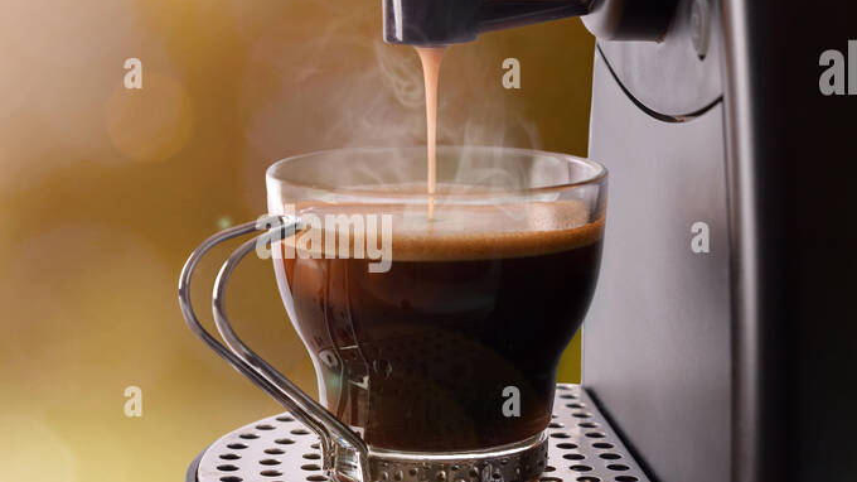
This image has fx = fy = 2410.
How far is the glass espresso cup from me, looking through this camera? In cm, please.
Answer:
42.6 centimeters
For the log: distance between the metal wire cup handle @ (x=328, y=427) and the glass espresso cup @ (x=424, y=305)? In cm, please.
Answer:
3.0 centimeters
